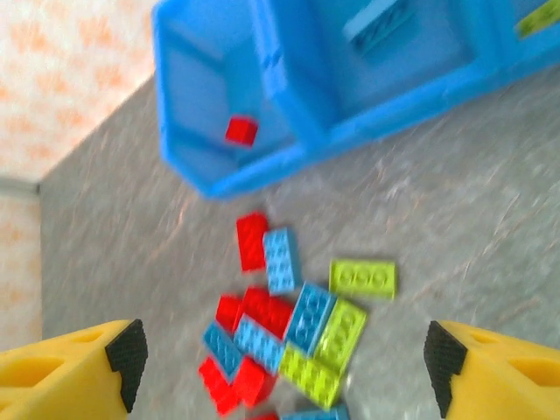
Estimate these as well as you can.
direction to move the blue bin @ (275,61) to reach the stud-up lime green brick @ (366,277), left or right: right
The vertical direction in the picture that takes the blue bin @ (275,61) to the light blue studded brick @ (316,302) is down.
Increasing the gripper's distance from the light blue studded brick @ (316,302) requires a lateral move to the left.
